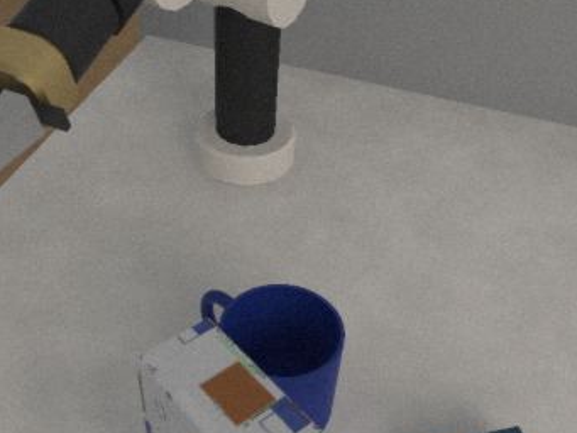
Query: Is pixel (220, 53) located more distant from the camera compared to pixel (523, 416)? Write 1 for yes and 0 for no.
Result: 1
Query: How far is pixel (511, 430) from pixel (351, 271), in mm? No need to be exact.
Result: 208 mm
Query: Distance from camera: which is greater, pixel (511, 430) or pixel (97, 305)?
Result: pixel (97, 305)
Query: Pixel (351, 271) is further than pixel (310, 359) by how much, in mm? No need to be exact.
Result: 96 mm
